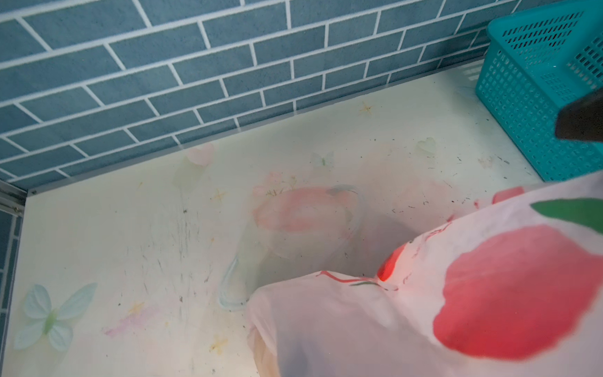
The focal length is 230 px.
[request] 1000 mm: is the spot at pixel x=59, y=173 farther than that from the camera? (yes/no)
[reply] No.
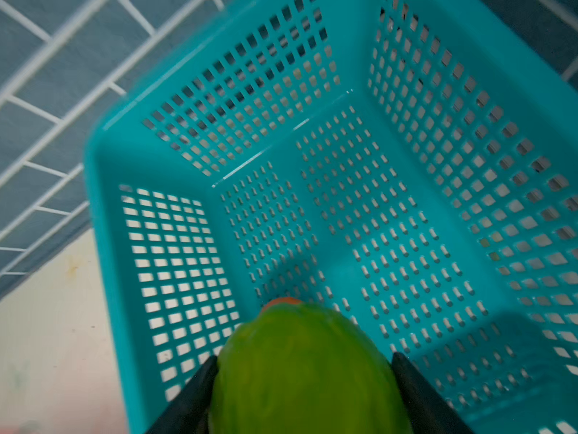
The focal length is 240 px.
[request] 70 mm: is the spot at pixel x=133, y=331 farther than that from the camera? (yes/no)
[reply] Yes.
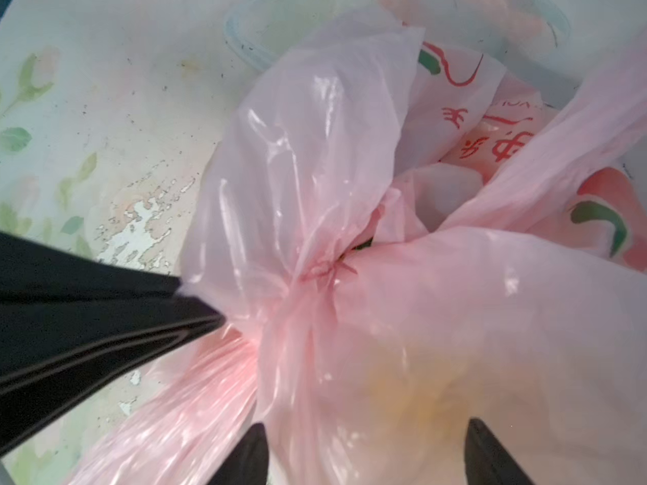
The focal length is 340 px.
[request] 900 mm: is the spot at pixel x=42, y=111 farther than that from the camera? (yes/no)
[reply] No.
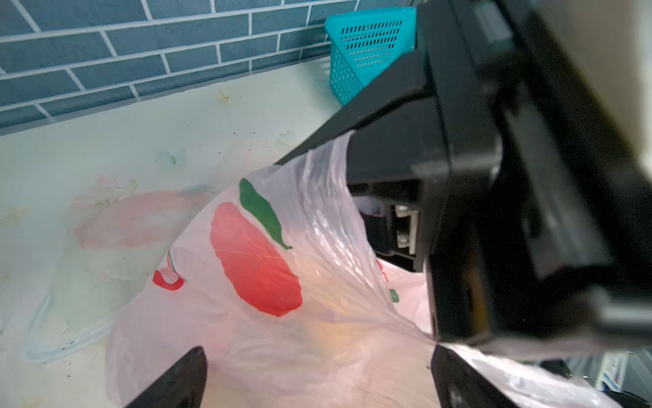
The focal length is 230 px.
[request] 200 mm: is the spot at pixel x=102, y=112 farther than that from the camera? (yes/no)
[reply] Yes.
